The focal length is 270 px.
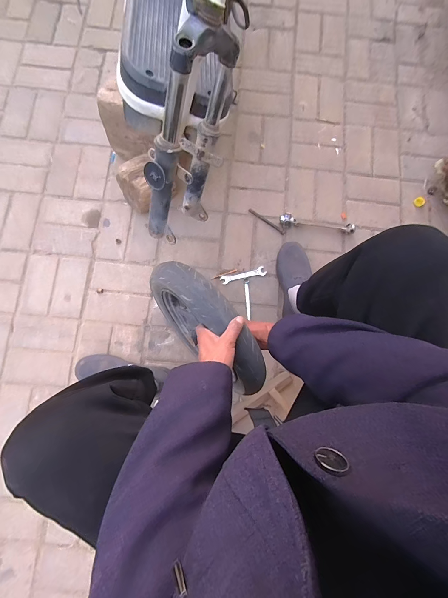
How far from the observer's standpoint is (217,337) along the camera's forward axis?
453mm

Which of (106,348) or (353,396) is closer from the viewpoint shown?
(353,396)

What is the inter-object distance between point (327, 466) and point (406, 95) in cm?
141.0

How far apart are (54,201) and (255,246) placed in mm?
696

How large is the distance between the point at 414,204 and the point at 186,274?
929mm

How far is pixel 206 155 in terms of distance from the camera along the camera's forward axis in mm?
530

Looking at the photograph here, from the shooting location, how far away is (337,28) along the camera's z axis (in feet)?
3.533

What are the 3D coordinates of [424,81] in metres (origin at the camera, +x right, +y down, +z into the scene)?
(0.786, -0.853, 1.041)

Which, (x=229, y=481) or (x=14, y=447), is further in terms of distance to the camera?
(x=14, y=447)

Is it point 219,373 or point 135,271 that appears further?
point 135,271

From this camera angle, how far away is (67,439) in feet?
1.066

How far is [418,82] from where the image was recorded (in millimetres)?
1044

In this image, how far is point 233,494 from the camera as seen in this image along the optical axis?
0.624ft

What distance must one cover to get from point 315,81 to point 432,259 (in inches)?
39.83

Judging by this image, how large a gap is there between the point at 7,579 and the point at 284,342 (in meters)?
0.996

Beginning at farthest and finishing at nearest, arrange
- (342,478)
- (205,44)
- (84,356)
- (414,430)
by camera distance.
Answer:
(84,356) → (205,44) → (414,430) → (342,478)

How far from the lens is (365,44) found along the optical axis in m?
1.081

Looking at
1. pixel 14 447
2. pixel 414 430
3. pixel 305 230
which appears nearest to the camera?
pixel 414 430

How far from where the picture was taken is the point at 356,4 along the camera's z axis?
1108mm

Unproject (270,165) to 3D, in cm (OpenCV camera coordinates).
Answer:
(16.9, -47.9, 95.5)

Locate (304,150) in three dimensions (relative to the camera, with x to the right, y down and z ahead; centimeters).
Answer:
(29.1, -53.9, 96.4)

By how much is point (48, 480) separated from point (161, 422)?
138mm

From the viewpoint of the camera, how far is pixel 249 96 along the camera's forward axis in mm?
1006
